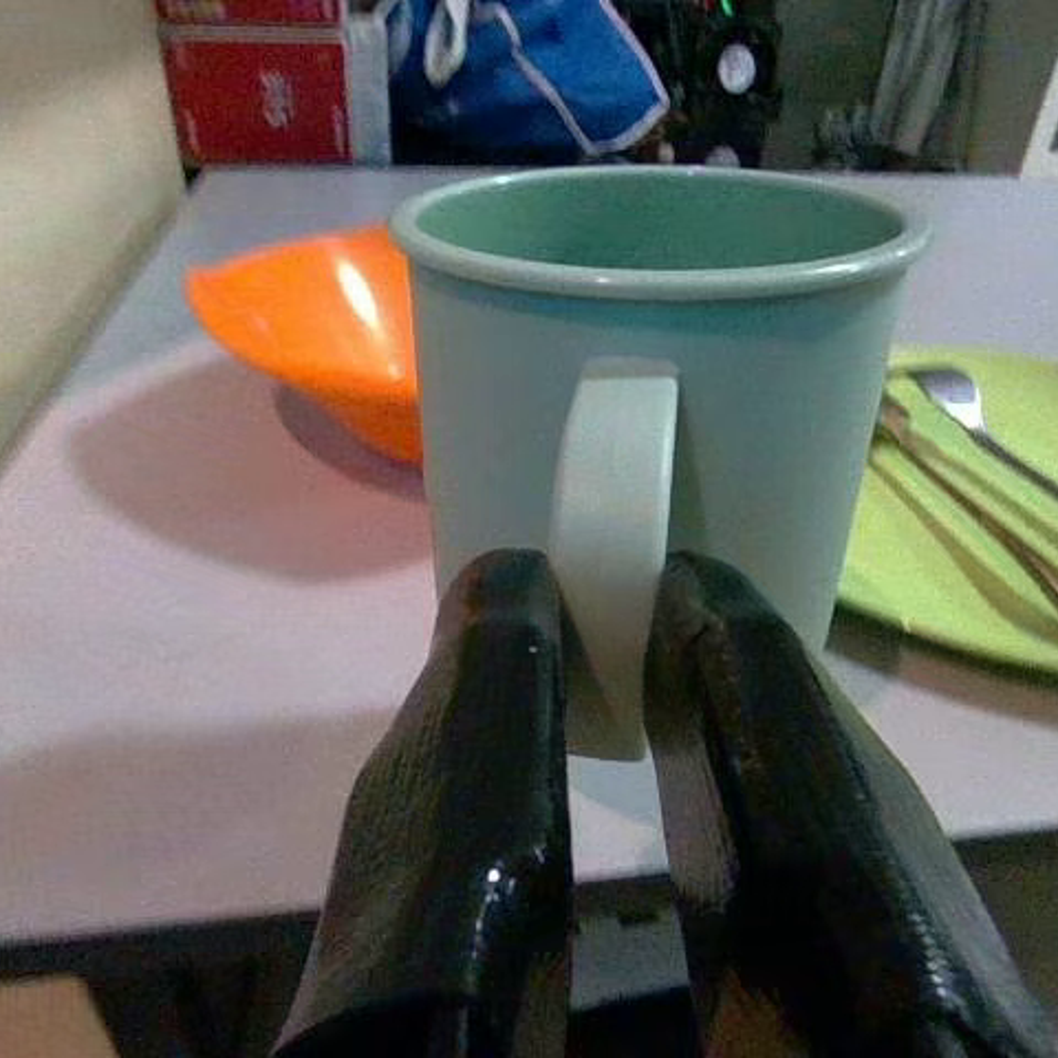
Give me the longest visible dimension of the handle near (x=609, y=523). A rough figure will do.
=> Roughly 49mm
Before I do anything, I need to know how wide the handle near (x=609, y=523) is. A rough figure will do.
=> Roughly 11mm
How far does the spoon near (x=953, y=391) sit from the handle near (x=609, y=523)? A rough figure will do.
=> Roughly 301mm
